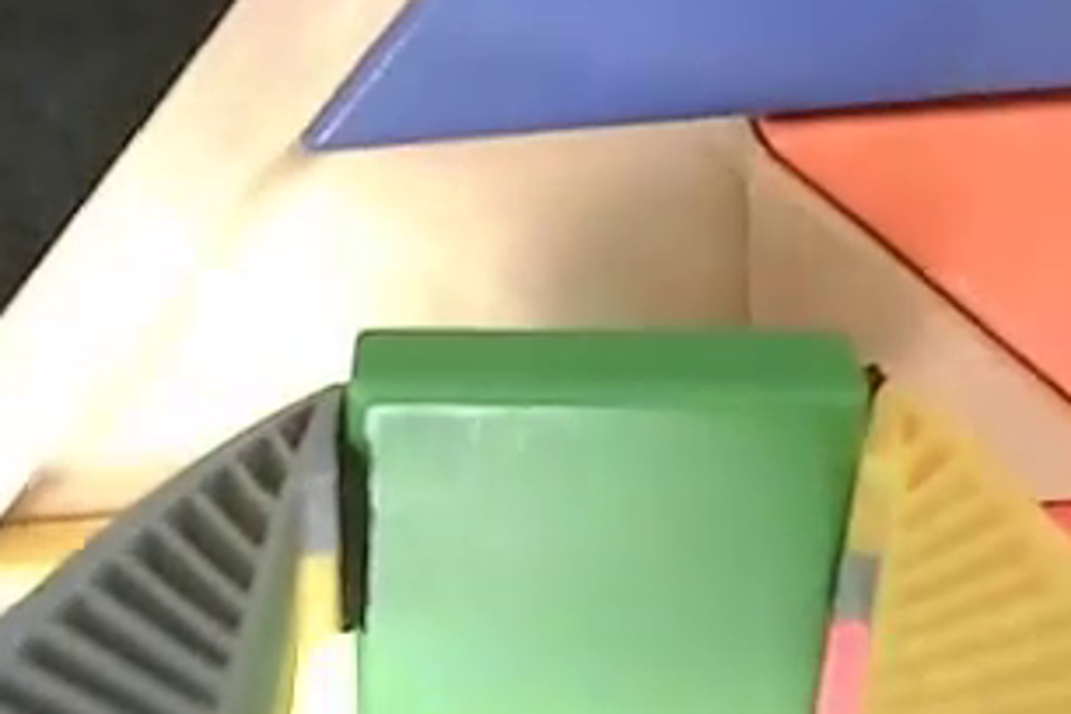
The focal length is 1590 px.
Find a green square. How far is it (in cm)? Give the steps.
Pixel: (607, 509)
Edges: (369, 549), (838, 549)
Apparent size = 838 - 369 = 469 px
Physical size: about 3.4 cm
Depth = focal length * physical size / apparent size = 1590 * 3.4 / 469 = 11.5 cm
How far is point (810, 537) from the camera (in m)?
0.115
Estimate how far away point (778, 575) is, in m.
0.116
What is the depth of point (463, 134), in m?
0.128
